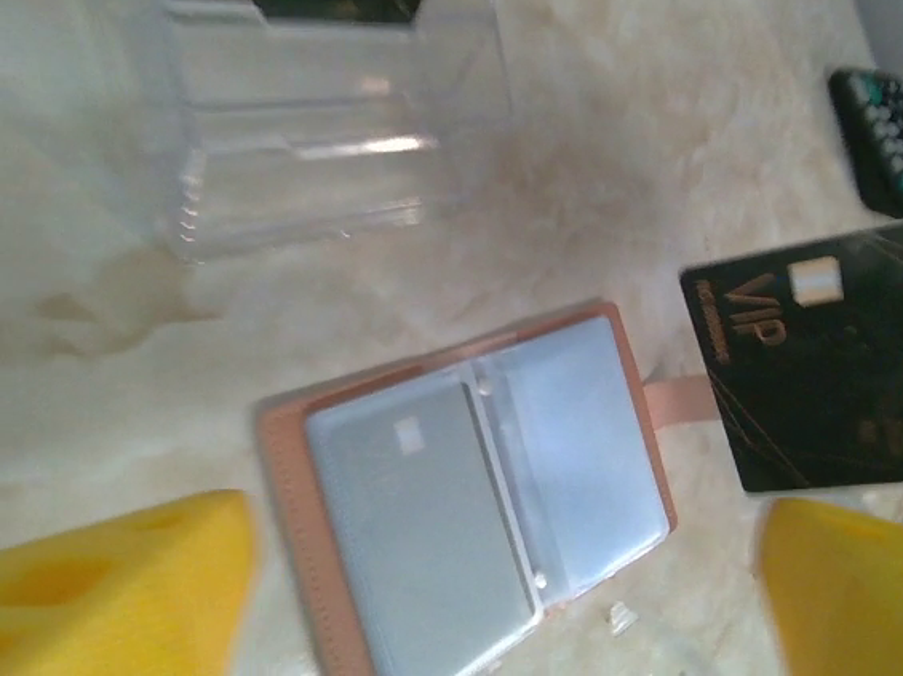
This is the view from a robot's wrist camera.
Say someone nudges the black VIP card at x=831, y=373 straight away from the middle of the picture. Would it slide left or right?
(1) right
(2) left
1
Reading the photo right to left like a line of Arabic text, do you come to the black VIP card at x=831, y=373 before or after the photo's centre?
(1) before
(2) after
1
